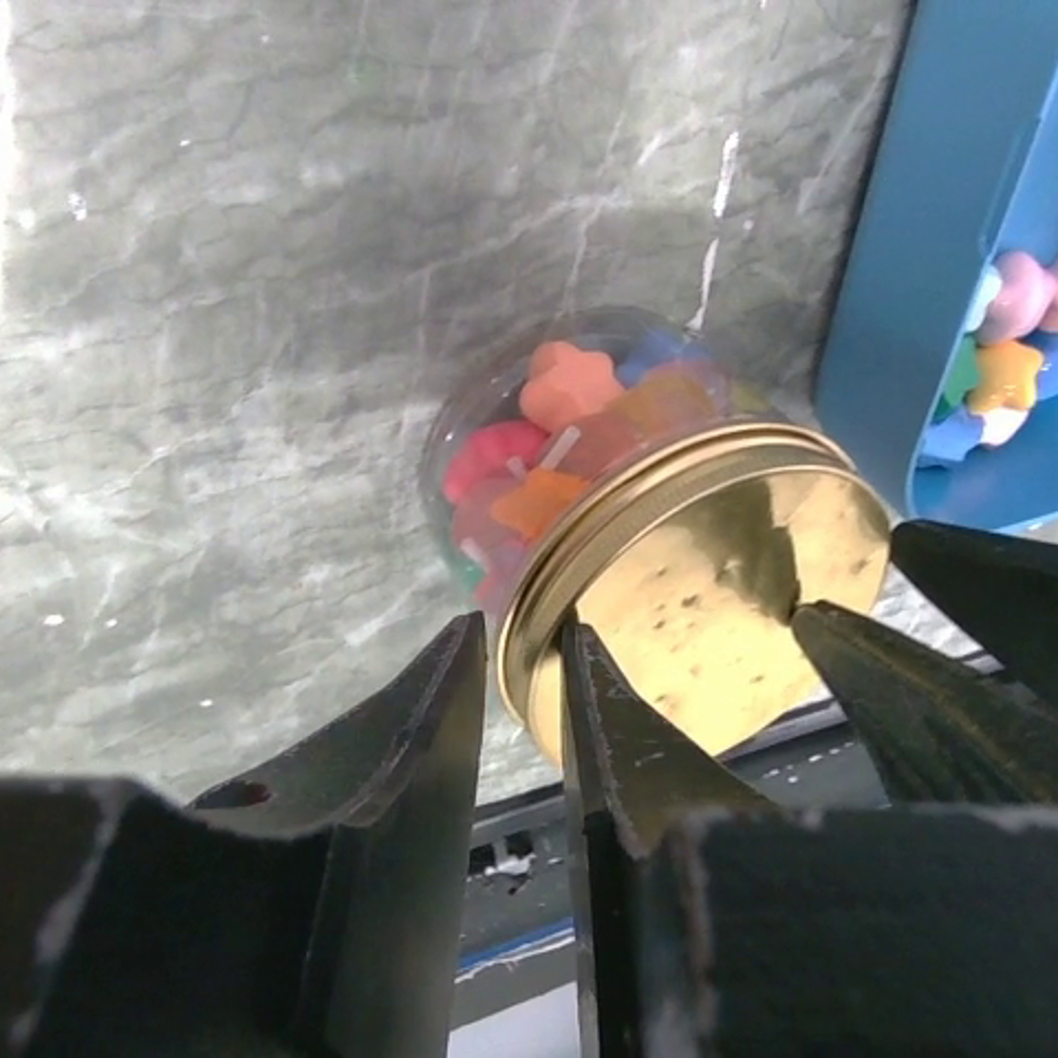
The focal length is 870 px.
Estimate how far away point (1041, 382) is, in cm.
24.4
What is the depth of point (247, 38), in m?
0.13
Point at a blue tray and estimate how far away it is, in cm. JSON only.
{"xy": [1021, 93], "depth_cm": 15.3}
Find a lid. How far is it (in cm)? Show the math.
Pixel: (686, 560)
Endpoints: (525, 724), (857, 476)
Span in pixels = sqrt((857 - 525)**2 + (724 - 476)**2) = 414 px
True span ~ 7.6 cm
Depth = focal length * true span / span in pixels = 870 * 7.6 / 414 = 16.0 cm
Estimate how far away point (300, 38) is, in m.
0.14
